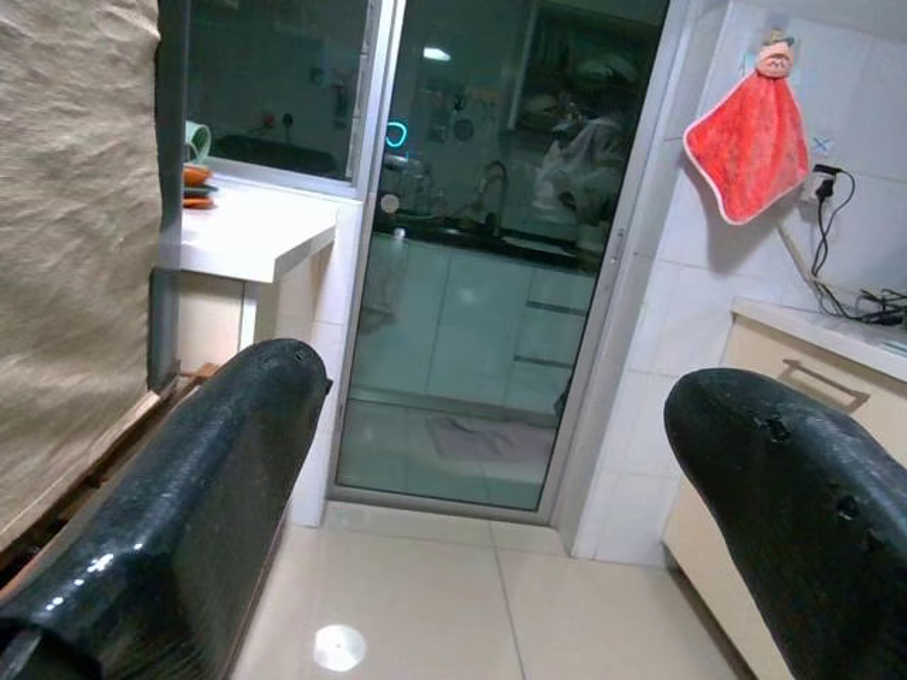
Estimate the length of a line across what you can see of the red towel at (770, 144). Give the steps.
Physical span ~ 22.2 cm
Opposite edges: (723, 100), (806, 177)
Apparent span = sqrt((806 - 723)**2 + (177 - 100)**2) = 113 px
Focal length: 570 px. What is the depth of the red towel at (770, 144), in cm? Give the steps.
Distance = focal length * physical span / apparent span = 570 * 22.2 / 113 = 112.0 cm
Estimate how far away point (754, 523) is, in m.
0.079
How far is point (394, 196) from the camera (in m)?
1.280
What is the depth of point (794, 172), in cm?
109.9
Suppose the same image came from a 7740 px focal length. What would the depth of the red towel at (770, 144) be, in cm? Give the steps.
Distance = focal length * physical span / apparent span = 7740 * 22.2 / 113 = 1520.6 cm
